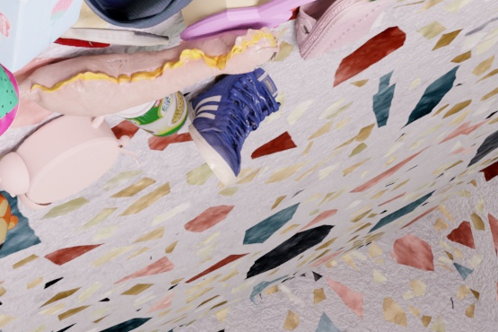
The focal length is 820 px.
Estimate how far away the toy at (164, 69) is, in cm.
84.3
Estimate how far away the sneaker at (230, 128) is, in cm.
104.6
